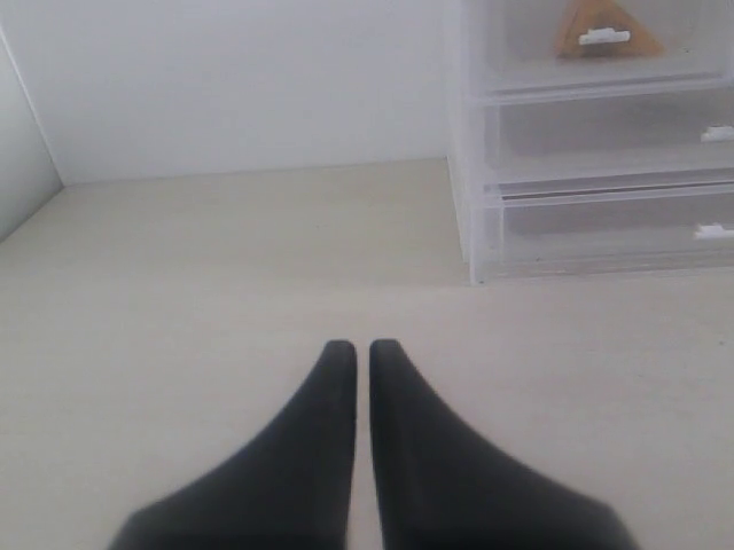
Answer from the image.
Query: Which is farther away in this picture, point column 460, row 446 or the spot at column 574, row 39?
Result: the spot at column 574, row 39
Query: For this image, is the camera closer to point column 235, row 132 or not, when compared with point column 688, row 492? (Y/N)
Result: N
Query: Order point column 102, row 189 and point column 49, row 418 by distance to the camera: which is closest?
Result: point column 49, row 418
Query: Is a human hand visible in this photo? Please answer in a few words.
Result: No, none is visible.
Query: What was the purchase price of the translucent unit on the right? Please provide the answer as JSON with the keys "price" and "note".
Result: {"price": null, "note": "The price cannot be determined from the photo."}
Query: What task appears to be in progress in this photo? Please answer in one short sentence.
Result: No definite task is evident, although the open, empty gripper may be about to work with the nearby drawers.
